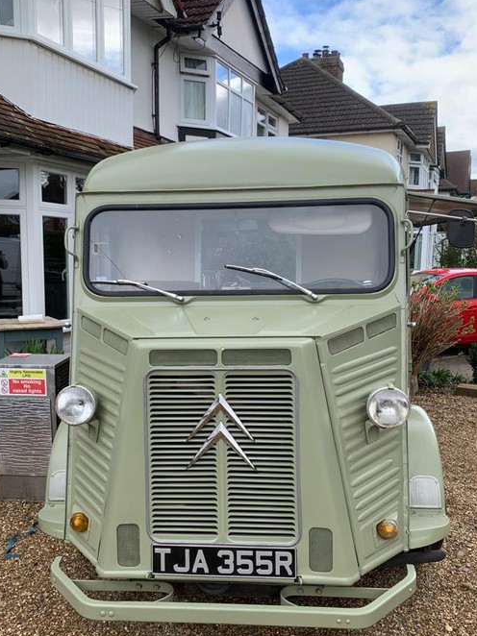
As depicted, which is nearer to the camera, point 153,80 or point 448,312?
point 448,312

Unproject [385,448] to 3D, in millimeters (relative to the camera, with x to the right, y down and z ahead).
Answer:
(702, 625, 2760)

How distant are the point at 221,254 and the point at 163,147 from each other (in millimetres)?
780

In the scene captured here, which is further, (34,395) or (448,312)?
(448,312)

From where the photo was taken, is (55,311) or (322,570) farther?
(55,311)

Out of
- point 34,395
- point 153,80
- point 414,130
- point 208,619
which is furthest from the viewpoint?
point 414,130

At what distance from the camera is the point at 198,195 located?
3.16m

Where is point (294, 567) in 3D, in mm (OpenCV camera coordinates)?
(250, 1109, 2541)

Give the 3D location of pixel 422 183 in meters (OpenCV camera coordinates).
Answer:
(8.53, -6.25, 27.05)

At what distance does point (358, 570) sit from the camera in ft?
8.42

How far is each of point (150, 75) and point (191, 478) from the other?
1095cm

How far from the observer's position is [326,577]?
8.34 ft

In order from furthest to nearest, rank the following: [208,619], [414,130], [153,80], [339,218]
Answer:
[414,130] → [153,80] → [339,218] → [208,619]

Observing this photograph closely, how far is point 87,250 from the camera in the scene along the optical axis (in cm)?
321

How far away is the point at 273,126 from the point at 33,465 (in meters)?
14.8

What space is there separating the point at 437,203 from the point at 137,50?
26.8 feet

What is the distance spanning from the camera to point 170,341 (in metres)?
2.57

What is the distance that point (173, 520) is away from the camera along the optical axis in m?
2.59

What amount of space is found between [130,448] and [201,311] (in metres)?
0.75

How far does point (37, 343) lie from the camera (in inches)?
258

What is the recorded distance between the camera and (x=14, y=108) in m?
7.76

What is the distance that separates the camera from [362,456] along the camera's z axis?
2660 millimetres

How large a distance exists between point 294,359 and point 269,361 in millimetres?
109
